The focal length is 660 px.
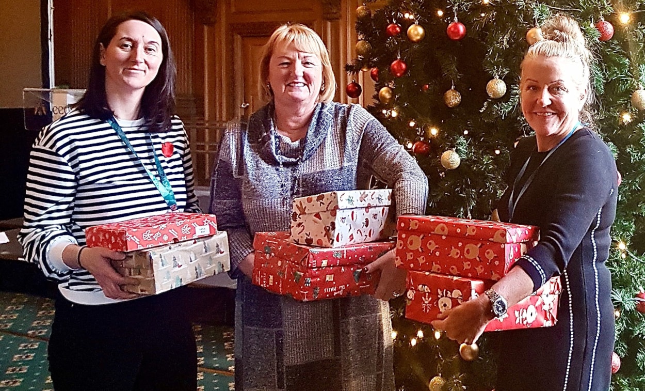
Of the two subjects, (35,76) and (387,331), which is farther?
(35,76)

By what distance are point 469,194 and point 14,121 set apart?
505cm

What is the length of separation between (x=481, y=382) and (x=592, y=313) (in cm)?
102

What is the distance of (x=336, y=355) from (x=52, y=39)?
4.83 meters

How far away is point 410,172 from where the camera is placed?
1.60 metres

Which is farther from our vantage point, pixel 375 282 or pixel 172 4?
pixel 172 4

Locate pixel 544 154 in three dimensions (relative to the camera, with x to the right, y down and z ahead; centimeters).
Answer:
(47, -9, 139)

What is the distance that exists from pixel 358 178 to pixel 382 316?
37 cm

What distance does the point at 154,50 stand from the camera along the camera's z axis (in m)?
1.67

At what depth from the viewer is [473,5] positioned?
83.0 inches

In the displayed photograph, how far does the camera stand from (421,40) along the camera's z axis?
7.35ft

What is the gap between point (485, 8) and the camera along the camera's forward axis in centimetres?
207

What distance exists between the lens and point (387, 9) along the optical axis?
2408 millimetres

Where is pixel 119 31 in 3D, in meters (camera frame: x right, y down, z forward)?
(-0.50, -0.41, 1.63)

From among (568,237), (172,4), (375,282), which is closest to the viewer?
(568,237)

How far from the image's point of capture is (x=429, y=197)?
7.27 feet

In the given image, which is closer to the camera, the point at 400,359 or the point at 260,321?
the point at 260,321

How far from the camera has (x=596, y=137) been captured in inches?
52.1

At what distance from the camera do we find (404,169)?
5.28ft

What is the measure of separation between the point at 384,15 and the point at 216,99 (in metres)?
3.91

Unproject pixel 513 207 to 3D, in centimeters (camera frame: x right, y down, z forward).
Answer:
(41, 3, 140)

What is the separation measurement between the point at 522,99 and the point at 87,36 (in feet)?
19.2

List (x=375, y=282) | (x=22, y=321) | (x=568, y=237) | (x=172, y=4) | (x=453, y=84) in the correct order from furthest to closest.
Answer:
(x=172, y=4), (x=22, y=321), (x=453, y=84), (x=375, y=282), (x=568, y=237)
